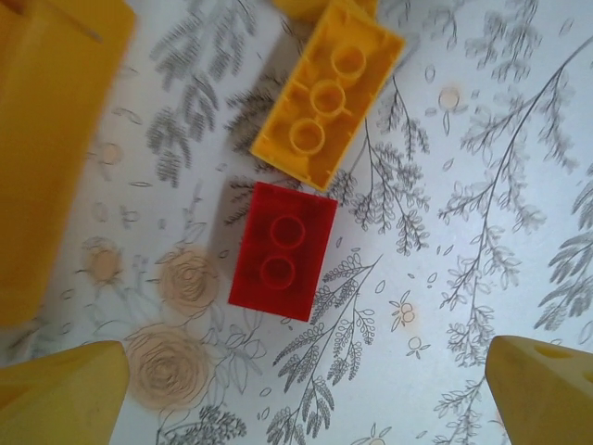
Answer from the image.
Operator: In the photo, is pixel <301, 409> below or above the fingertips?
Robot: Pixel <301, 409> appears below the fingertips in the photo.
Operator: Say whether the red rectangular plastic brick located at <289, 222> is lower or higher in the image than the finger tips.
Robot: The red rectangular plastic brick located at <289, 222> is higher in the image.
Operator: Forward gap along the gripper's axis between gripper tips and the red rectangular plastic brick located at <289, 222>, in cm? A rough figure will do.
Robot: The red rectangular plastic brick located at <289, 222>: 6 centimeters.
